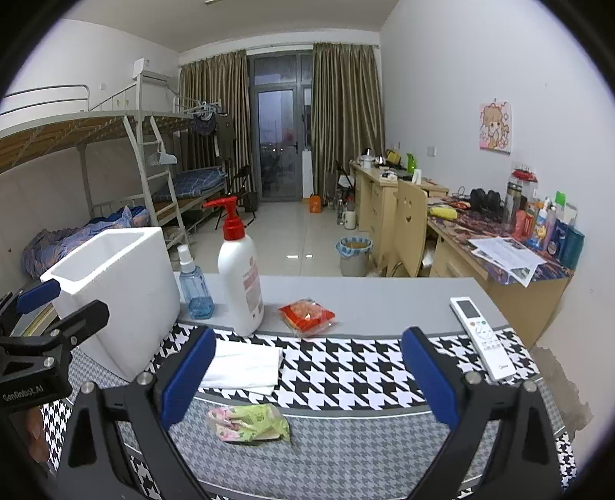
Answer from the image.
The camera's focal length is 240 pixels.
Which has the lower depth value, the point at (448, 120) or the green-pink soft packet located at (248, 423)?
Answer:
The green-pink soft packet located at (248, 423)
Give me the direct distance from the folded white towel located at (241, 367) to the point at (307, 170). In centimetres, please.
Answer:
373.2 cm
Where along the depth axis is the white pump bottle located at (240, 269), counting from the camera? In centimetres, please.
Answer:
29.2 cm
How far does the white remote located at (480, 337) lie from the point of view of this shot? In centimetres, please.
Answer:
28.2 cm
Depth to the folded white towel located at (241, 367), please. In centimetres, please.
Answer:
27.3 cm
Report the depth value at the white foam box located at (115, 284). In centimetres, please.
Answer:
21.8 cm
